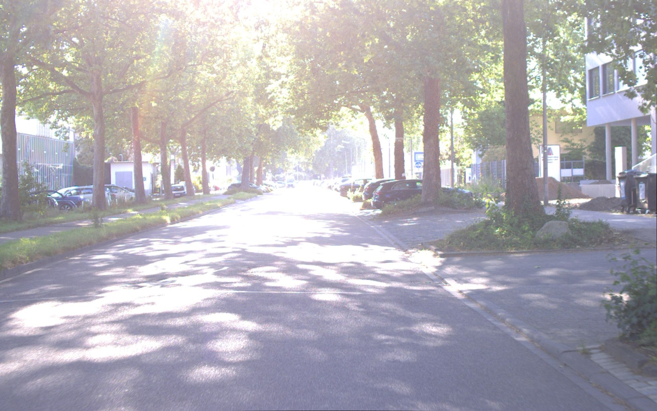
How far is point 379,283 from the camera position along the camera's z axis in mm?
17907

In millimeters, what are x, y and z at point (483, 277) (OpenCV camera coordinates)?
(2537, 1218, 18930)

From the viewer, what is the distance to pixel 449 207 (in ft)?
147

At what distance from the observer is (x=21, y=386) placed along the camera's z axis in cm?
893

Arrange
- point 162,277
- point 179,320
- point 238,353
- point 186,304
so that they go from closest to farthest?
point 238,353 < point 179,320 < point 186,304 < point 162,277

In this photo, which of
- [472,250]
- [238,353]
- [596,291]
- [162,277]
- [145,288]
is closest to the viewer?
[238,353]

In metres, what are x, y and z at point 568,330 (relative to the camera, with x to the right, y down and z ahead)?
(2.45, 1.29, 11.84)

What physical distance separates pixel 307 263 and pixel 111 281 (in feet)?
15.1

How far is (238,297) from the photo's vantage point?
1530cm

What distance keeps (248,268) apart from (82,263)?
4.52m

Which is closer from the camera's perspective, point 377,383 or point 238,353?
point 377,383

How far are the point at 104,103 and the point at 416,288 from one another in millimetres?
53071

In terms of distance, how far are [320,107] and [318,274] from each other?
42177 millimetres

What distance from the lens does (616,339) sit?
35.3 feet

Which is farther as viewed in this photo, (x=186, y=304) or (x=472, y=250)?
(x=472, y=250)

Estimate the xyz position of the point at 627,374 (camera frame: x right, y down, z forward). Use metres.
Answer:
(2.34, 1.34, 9.10)

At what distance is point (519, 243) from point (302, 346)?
43.5 ft

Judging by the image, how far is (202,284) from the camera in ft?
55.8

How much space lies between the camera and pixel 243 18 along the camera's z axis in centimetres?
4712

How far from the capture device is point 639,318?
984 centimetres

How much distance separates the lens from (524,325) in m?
12.4

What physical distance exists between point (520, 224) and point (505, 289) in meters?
8.63

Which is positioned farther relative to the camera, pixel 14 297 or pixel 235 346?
pixel 14 297
